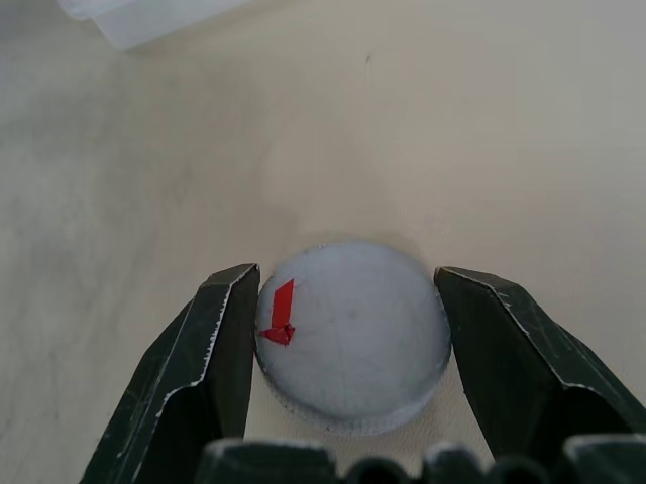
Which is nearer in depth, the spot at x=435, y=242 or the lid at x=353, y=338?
the lid at x=353, y=338
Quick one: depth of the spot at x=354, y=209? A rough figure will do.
13 centimeters
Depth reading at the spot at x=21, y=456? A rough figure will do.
10 centimeters
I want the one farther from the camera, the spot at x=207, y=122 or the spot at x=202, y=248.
the spot at x=207, y=122
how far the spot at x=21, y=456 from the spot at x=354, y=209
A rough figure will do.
11 centimeters
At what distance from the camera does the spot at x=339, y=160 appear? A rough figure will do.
14 centimeters
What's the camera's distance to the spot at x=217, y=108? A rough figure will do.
15 centimeters
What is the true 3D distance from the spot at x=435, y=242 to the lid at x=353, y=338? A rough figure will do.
5 centimeters
